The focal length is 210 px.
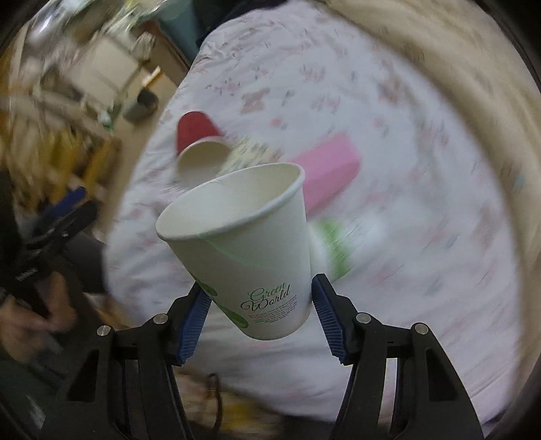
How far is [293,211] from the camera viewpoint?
0.09 metres

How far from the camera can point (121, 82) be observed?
161.6 centimetres

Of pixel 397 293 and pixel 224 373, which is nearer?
pixel 397 293

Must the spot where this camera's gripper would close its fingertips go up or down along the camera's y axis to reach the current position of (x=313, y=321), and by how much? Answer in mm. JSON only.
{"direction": "down", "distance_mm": 72}

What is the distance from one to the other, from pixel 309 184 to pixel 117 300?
385mm

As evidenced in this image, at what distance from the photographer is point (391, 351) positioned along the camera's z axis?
6.0cm

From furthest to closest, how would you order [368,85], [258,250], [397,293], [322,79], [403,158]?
1. [322,79]
2. [368,85]
3. [403,158]
4. [397,293]
5. [258,250]

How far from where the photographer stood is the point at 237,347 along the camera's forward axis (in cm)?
22.7

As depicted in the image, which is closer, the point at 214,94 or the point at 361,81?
the point at 361,81

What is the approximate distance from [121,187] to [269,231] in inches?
58.05

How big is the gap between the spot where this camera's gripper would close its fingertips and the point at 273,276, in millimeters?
42

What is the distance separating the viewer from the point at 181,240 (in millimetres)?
72

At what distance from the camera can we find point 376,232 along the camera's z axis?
188mm

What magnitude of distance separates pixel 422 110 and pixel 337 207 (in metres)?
0.23

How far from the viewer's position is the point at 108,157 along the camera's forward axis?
1.24 meters

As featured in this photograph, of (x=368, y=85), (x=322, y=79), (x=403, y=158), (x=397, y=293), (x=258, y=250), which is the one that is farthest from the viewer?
(x=322, y=79)

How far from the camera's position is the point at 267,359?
0.22m

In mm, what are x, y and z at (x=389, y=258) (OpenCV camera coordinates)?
(151, 40, 212)

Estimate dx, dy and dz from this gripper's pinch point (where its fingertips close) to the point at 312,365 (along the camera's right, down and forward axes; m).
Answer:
(0.057, 0.125, 0.068)

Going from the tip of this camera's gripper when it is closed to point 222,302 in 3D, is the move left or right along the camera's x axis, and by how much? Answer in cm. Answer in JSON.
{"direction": "left", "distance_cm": 2.0}

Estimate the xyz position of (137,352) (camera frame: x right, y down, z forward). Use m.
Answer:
(-0.050, 0.051, 0.061)

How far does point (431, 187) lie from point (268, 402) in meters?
0.36

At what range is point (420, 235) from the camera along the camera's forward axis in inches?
8.01

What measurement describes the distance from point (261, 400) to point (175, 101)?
0.57 metres

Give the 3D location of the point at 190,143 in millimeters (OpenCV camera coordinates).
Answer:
(-93, -106, 244)

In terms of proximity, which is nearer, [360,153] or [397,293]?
[397,293]

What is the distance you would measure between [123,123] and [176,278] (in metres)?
1.88
